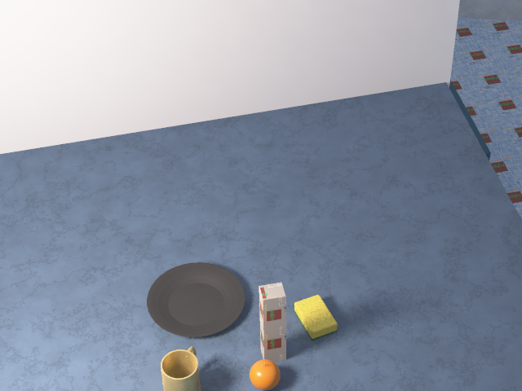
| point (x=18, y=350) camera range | 2.6 m |
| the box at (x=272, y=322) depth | 2.4 m |
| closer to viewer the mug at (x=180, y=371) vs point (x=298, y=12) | the mug at (x=180, y=371) |
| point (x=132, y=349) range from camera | 2.6 m |
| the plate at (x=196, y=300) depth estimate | 2.7 m |
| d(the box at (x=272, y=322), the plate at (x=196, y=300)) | 0.3 m |
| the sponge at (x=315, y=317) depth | 2.6 m |
